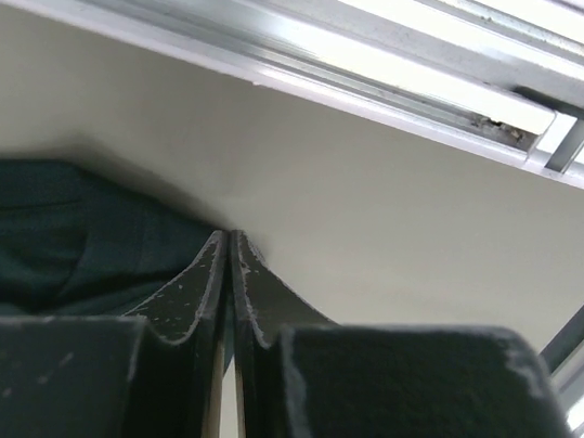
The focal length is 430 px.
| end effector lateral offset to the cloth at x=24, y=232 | 8.0 cm left. |
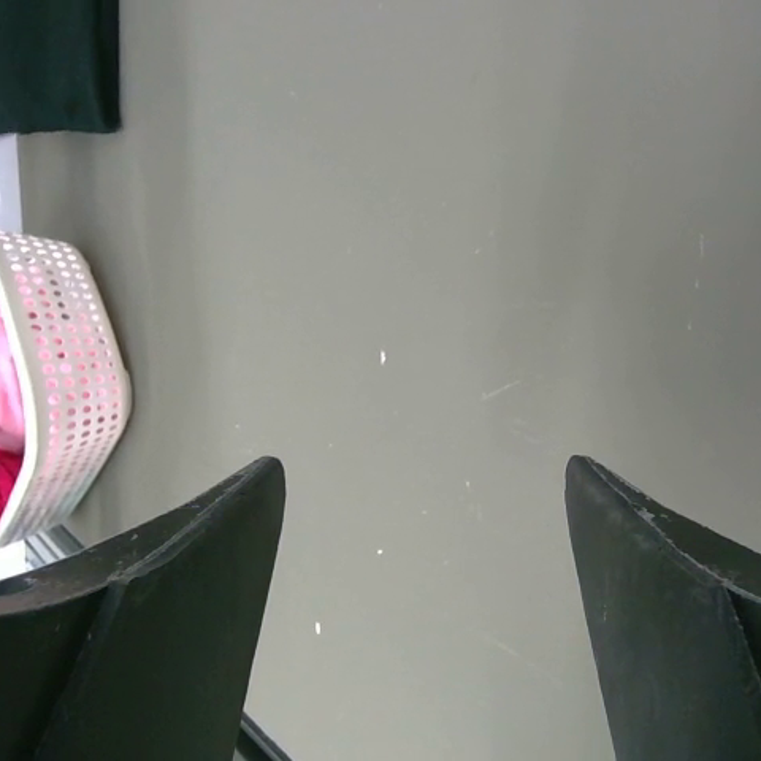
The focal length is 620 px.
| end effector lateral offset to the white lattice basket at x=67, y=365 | 28.5 cm left. |
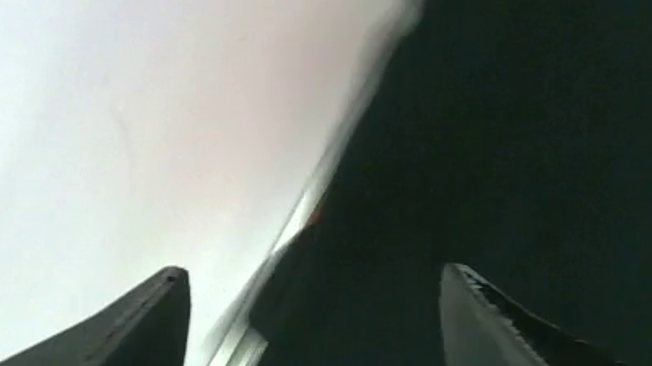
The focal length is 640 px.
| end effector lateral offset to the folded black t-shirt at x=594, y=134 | 10.2 cm right. |
